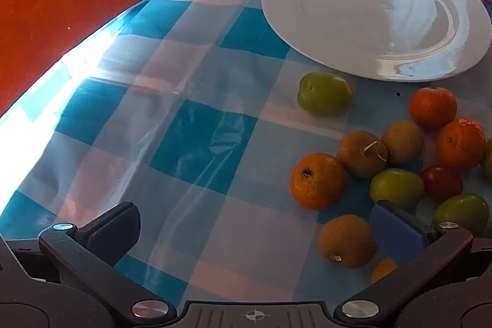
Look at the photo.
If this photo were printed as a transparency, would the white plate located at column 371, row 12 appear on the right or left when viewed face-up? Answer in JSON.
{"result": "right"}

If your eyes travel down the frame, which of the brown fruit located at column 345, row 240 or the tangerine located at column 318, row 177 is the final one they meet? Answer in JSON.
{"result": "the brown fruit"}

Once the photo is flipped left to right, which side of the frame holds the white plate located at column 371, row 12, left or right? Answer in JSON.
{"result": "left"}

